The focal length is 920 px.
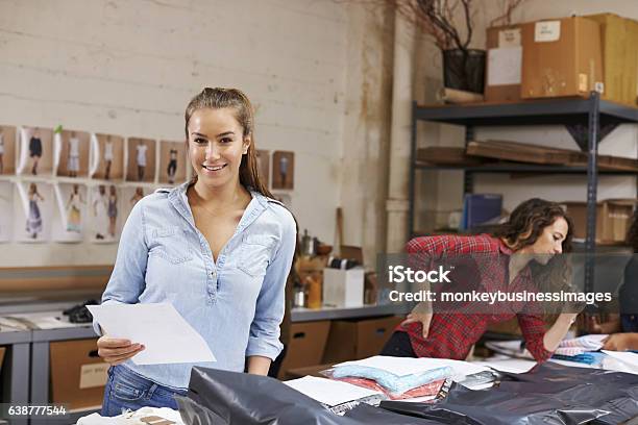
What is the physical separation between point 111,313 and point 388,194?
12.5 ft

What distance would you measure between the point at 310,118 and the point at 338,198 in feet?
1.82

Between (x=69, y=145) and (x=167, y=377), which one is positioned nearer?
(x=167, y=377)

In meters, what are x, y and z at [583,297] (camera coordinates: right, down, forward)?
(0.96, 0.31, 3.35)

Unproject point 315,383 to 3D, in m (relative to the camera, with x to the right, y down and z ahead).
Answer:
(-0.01, 0.43, 2.31)

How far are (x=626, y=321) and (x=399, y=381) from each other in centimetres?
160

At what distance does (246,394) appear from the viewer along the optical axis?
68.8 inches

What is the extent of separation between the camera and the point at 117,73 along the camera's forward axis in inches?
182

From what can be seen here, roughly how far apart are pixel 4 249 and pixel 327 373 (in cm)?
230

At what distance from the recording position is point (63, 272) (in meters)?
4.38

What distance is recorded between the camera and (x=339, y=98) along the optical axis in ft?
18.9

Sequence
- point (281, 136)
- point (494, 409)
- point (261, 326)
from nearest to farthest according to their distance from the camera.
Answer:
point (494, 409), point (261, 326), point (281, 136)

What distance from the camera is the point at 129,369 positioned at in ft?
7.55

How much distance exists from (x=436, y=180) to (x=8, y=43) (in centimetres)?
280

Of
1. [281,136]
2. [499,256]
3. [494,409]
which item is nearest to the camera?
[494,409]

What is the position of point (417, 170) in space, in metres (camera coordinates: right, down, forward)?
(0.62, -0.27, 5.79)

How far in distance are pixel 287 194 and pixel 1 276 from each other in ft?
5.96

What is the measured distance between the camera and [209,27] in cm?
502

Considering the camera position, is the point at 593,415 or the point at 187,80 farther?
the point at 187,80

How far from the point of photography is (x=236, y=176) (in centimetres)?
240

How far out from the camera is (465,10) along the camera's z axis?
5.45 m

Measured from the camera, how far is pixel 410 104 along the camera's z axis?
5566 millimetres

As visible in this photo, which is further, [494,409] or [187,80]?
[187,80]
